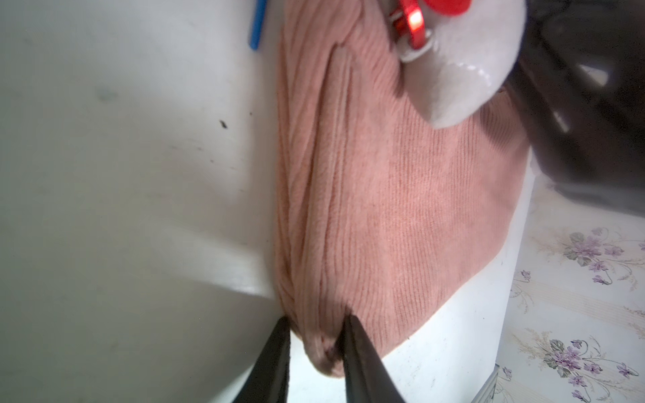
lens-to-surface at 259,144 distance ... 2.9 in.
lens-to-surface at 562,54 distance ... 3.3 in.
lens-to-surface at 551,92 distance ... 3.6 in.
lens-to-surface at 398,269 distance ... 4.6 in.
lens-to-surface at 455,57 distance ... 3.0 in.
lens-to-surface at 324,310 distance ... 3.4 in.
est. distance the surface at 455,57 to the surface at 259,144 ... 2.8 in.
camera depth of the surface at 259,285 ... 3.2 in.
